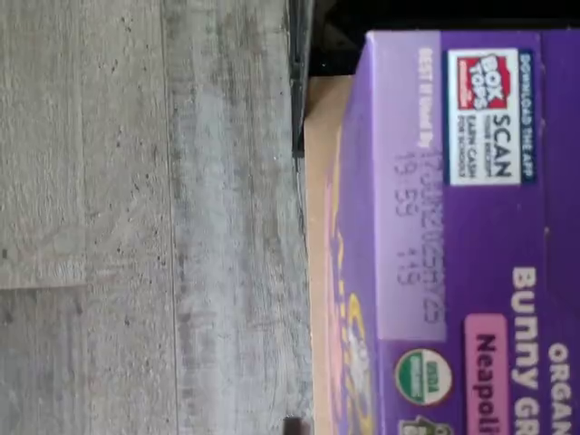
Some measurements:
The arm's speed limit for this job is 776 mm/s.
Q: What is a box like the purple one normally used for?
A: It is normally used to package and store food, such as snacks.
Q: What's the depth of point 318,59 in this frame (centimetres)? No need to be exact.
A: 29 cm or so.
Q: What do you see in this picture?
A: A purple cardboard package with printed labels is on the right, beside a grey wood-look surface with a dark object at the top.
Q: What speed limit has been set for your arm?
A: 776 mm/s.
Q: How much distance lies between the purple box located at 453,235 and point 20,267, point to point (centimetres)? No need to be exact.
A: It's about 34 cm.
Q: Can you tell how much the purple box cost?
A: No, I can't tell its price.
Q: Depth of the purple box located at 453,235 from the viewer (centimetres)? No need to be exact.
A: It's 10 cm away.
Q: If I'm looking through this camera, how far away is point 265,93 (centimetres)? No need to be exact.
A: Approximately 38 cm.
